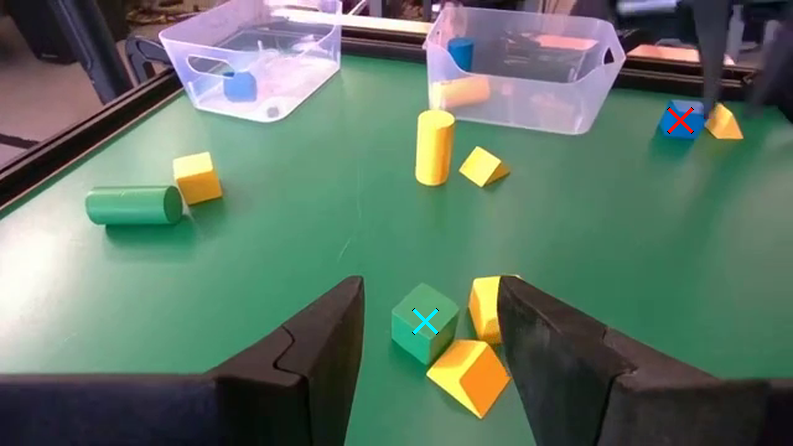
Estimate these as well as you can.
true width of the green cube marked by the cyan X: 3.9 centimeters
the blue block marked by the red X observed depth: 42.0 centimeters
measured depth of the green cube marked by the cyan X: 22.9 centimeters
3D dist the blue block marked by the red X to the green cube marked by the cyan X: 38.0 centimeters
